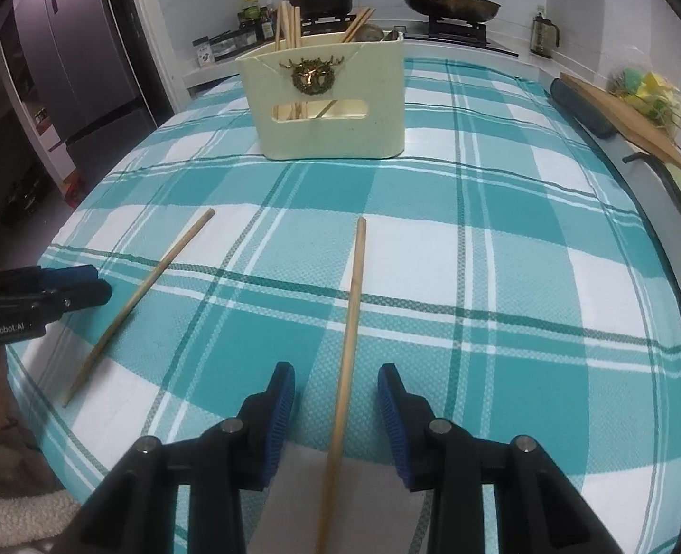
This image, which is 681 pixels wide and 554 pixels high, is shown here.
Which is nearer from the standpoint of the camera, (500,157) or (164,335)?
(164,335)

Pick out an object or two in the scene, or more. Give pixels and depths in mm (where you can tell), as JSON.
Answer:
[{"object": "lidded pan", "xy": [451, 4]}, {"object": "wooden board", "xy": [624, 120]}, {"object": "cream utensil holder", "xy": [330, 107], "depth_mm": 247}]

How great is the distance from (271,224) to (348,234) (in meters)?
0.07

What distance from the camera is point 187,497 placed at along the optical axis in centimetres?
10.9

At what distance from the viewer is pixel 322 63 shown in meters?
0.20

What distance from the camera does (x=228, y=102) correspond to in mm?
490

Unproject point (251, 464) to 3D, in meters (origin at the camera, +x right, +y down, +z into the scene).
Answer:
(-0.025, 0.052, 0.066)

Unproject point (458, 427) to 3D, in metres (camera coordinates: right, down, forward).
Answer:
(0.036, 0.045, 0.075)

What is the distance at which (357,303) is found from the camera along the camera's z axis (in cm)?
18.0

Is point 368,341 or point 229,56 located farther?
point 229,56

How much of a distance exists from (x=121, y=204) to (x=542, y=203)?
0.50 meters

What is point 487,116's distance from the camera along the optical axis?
33.6cm

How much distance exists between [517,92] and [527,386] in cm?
59.2

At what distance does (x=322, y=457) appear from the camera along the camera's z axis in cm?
12.6

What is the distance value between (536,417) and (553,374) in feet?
0.10

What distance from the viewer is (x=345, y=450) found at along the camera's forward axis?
127 mm

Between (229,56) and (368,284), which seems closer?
(368,284)

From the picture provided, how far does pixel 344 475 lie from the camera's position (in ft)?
0.39
